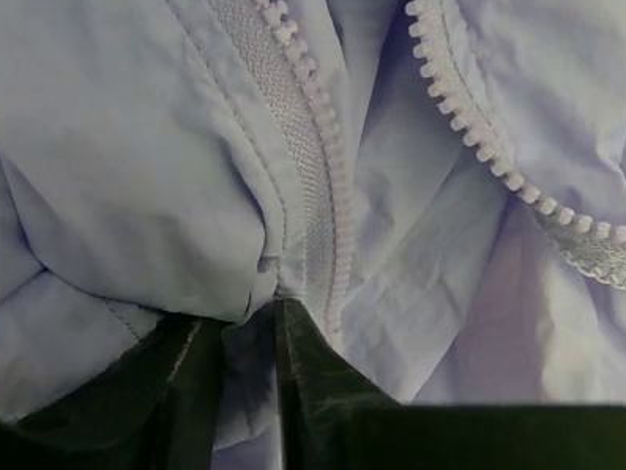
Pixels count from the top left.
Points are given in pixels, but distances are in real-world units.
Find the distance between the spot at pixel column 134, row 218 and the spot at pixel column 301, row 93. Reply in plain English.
Taking depth into account, the spot at pixel column 134, row 218 and the spot at pixel column 301, row 93 are 3.6 cm apart.
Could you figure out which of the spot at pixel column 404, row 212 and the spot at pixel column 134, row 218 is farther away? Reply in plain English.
Checking the spot at pixel column 404, row 212 against the spot at pixel column 134, row 218, the farther from the camera turns out to be the spot at pixel column 404, row 212.
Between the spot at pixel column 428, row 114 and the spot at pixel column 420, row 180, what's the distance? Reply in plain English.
The distance of the spot at pixel column 428, row 114 from the spot at pixel column 420, row 180 is about 1.5 cm.
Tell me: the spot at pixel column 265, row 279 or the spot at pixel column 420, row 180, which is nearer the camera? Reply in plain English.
Of the spot at pixel column 265, row 279 and the spot at pixel column 420, row 180, the camera is closer to the spot at pixel column 265, row 279.
